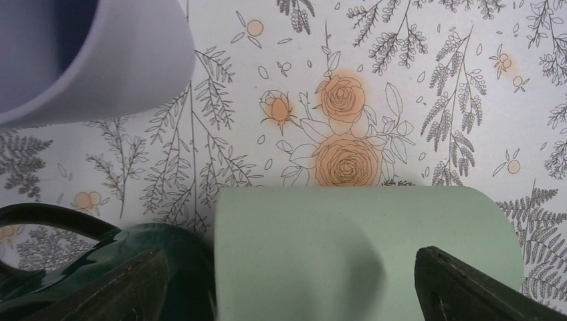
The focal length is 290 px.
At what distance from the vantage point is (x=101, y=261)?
0.405 feet

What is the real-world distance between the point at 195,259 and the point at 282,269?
0.068 m

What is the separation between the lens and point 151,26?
9.3 centimetres

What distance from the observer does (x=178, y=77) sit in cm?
14.7

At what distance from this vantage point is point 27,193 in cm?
17.9

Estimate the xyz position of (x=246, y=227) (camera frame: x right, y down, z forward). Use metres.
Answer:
(-0.014, 0.025, 0.108)

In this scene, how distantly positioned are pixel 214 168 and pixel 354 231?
0.098 m

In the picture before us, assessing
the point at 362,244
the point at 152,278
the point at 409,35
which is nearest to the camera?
the point at 152,278

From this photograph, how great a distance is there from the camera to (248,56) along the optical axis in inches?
6.65

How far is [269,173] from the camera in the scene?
0.178 meters

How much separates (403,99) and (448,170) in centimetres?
5.3

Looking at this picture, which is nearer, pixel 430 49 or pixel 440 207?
pixel 440 207

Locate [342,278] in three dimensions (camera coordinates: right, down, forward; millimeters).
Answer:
(21, 44, 107)

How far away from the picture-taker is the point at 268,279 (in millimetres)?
102

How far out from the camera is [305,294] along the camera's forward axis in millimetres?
103

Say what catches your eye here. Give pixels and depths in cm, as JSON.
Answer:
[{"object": "mint green cup", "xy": [335, 261], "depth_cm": 10.8}, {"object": "dark green mug", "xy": [182, 257], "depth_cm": 14.6}]

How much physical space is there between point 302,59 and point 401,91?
0.062 meters

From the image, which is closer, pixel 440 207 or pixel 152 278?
pixel 152 278
